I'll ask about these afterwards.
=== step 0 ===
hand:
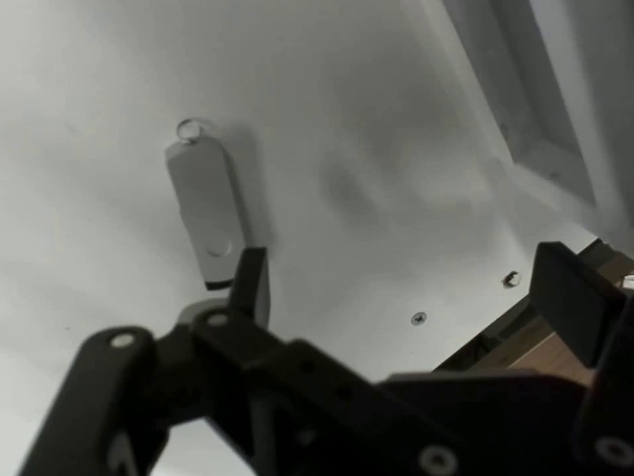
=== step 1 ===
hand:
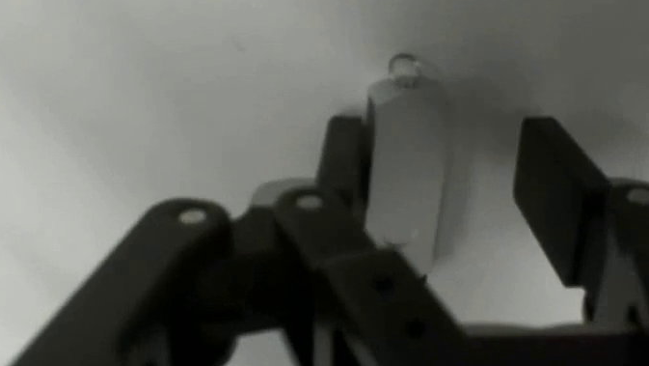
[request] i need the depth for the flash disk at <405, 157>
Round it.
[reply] 17 centimeters
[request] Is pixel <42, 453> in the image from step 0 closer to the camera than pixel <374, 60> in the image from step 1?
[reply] yes
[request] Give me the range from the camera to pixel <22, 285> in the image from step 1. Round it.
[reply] 18 centimeters
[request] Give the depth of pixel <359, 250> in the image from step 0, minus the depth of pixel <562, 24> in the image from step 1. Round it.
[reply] 4 centimeters
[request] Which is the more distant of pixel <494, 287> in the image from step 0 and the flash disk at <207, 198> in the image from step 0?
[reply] pixel <494, 287> in the image from step 0
